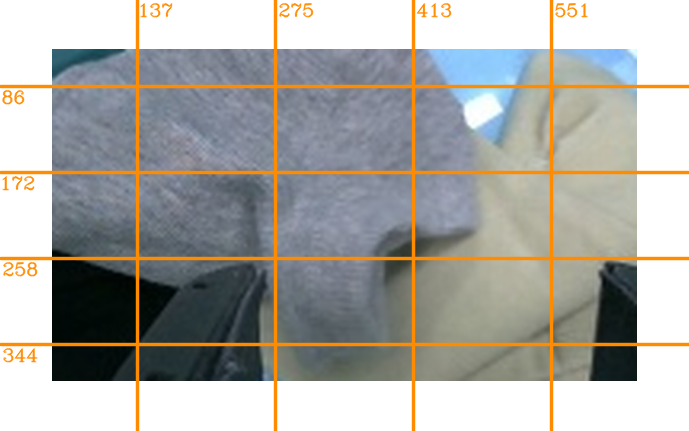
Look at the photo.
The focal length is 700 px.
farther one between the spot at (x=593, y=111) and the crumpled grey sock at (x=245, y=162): The spot at (x=593, y=111).
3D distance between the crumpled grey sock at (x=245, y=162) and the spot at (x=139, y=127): 2.2 centimeters.
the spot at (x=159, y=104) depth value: 14.9 centimeters.
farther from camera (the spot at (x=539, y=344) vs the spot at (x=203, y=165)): The spot at (x=539, y=344).
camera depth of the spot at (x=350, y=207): 14.7 centimeters.
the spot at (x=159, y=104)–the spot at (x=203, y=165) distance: 1.8 centimeters.
